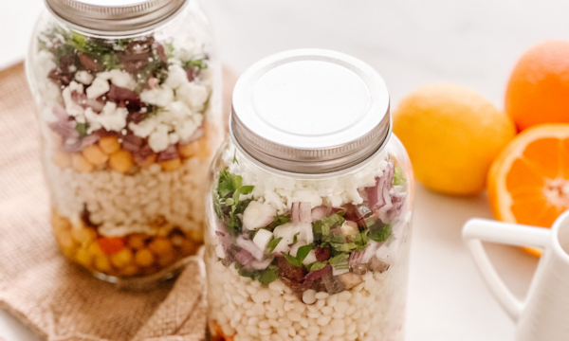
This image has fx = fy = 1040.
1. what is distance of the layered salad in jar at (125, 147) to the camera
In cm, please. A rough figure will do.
54
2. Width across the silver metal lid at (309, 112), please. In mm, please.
70
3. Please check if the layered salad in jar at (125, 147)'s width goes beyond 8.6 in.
No
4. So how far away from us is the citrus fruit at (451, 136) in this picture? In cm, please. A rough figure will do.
61
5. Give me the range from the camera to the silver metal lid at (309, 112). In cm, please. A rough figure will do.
47
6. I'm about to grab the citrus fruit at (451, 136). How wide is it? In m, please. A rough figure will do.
0.06
